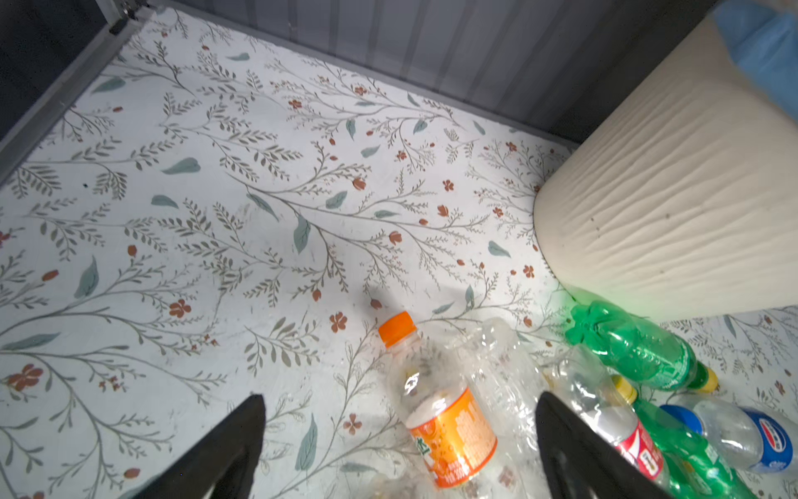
(1) Numbering them 1 and 2 from the left in this photo, which gets number 1, the orange-labelled bottle @ column 449, row 431 or the green bottle @ column 635, row 345?
Solution: The orange-labelled bottle.
(2) Turn the photo upside down with a half-turn. Is the orange-labelled bottle @ column 449, row 431 then to the left or right of the green bottle @ column 635, row 345?
Solution: Right.
